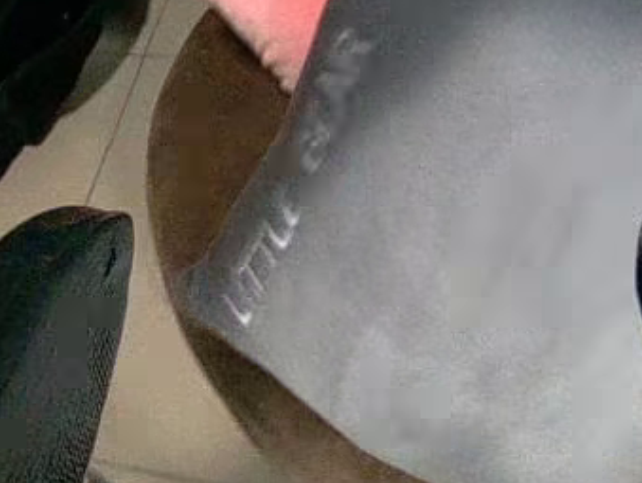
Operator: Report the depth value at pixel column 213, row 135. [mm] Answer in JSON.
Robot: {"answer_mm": 530}
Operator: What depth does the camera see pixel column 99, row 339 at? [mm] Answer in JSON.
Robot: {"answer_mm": 94}
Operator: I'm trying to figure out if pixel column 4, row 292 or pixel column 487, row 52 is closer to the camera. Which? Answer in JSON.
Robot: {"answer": "pixel column 4, row 292"}
